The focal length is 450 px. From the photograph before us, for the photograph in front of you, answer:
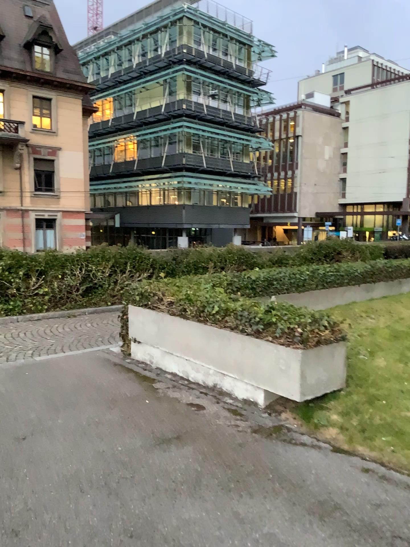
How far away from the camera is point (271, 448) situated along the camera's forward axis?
3.16 metres

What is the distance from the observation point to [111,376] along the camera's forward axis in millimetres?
4855

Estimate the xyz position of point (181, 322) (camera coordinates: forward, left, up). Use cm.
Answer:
(481, 24, -58)

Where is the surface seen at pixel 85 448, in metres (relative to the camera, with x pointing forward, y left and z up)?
(3.19, 0.84, -1.28)

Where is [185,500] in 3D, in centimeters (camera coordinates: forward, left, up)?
(257, 10, -132)

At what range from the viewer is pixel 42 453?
314 cm

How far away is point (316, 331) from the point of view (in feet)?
12.5

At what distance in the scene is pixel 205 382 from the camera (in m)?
4.61

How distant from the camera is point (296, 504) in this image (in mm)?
2494

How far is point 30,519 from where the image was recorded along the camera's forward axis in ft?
7.95

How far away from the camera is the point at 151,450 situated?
3158 mm

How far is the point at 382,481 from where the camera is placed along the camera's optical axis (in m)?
2.71

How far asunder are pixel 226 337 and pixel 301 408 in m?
0.93

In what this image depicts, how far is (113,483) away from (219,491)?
2.14 ft

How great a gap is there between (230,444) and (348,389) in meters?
1.33
